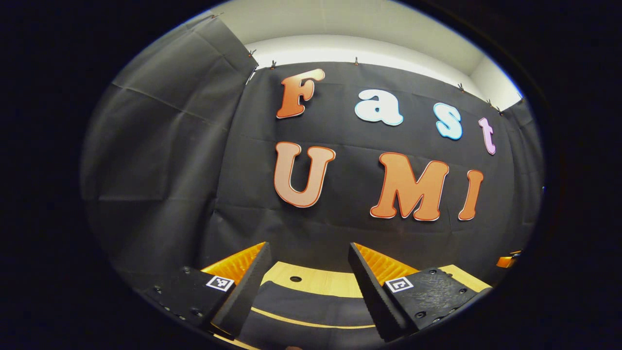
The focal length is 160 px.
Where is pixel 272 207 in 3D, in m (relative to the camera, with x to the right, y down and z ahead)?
(-0.186, 0.164, 0.749)

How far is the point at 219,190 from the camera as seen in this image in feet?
2.526

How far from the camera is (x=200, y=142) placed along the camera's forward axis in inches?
24.46

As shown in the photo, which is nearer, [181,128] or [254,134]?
[181,128]

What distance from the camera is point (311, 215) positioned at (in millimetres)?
685

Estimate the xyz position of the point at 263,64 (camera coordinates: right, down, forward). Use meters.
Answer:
(-0.328, -0.915, 0.779)

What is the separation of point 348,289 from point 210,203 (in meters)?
0.865

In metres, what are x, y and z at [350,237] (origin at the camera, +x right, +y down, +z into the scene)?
(0.180, 0.304, 0.636)

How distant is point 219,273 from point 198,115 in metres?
0.823

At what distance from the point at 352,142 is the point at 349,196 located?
25.9 centimetres

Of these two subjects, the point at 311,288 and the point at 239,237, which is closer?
the point at 311,288

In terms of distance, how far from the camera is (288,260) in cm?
74.7

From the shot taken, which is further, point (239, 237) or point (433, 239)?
point (239, 237)

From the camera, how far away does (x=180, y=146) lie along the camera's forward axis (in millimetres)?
514

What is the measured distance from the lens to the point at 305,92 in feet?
2.235

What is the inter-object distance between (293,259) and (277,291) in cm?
27.5

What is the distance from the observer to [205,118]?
2.016 feet

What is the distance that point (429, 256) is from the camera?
1.643ft

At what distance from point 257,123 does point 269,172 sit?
0.305 metres

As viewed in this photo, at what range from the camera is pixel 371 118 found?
0.598 metres

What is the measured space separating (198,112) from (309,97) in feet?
1.889
